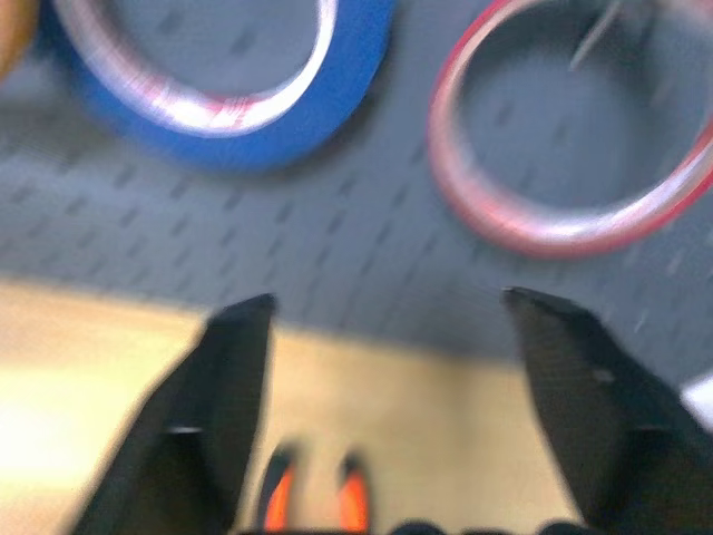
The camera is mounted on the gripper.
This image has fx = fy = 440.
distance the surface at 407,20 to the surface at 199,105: 8 cm
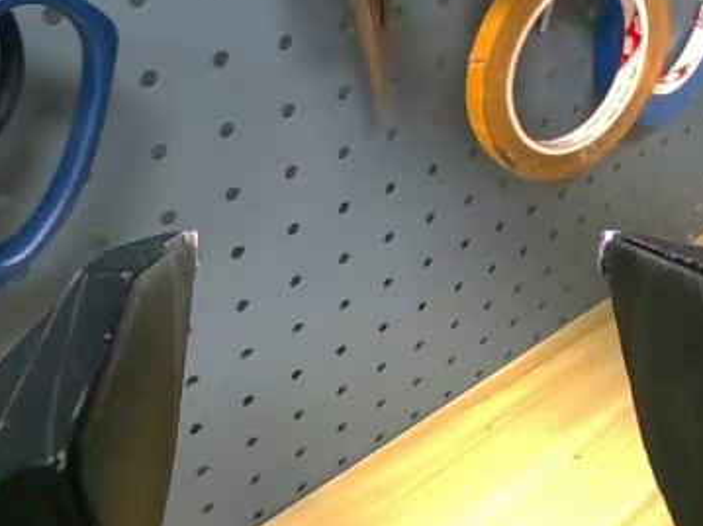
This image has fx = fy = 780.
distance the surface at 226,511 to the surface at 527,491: 14 cm
